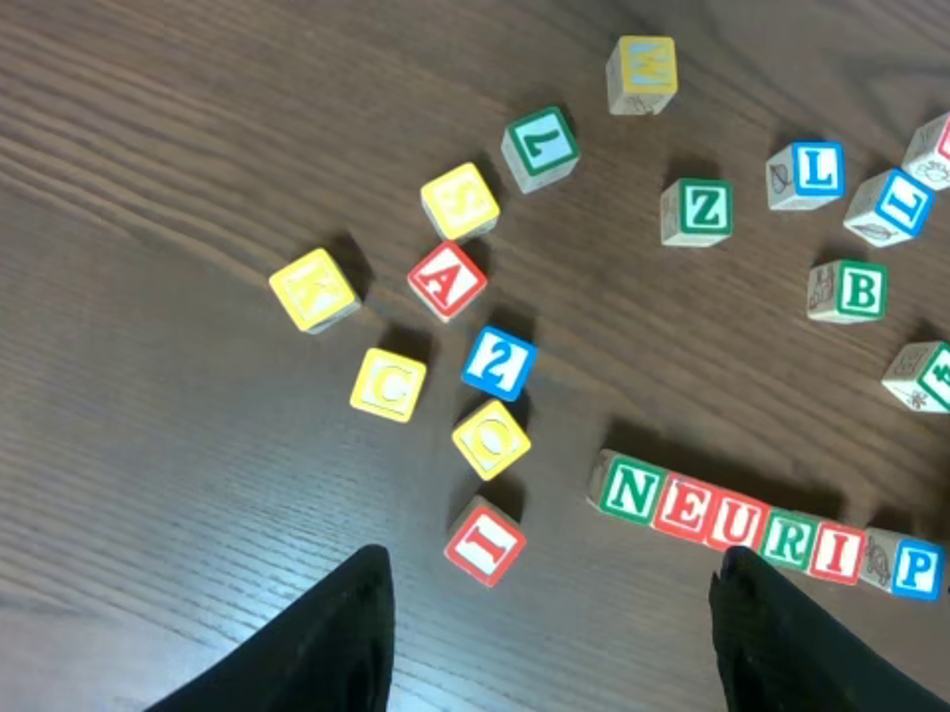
Taken left-right from the claw, the yellow cube seen at column 489, row 438 is located 2.9 cm left.
Counting only the direction the gripper points, the blue-lettered cube seen at column 889, row 210 is ahead of the jaw tips by 28.7 cm.
Counting only the direction the gripper points, the yellow cube seen at column 489, row 438 is ahead of the jaw tips by 19.7 cm.
Relative to the end effector, the blue-lettered cube seen at column 889, row 210 falls on the right.
